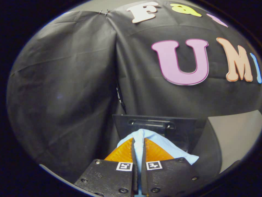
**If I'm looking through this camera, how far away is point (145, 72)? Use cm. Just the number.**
50.7

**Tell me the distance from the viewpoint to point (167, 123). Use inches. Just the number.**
11.3

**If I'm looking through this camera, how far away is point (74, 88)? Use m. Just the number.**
0.323

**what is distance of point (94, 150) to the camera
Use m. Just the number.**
0.371

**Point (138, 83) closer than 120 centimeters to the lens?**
Yes

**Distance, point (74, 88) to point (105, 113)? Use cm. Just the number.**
23.1

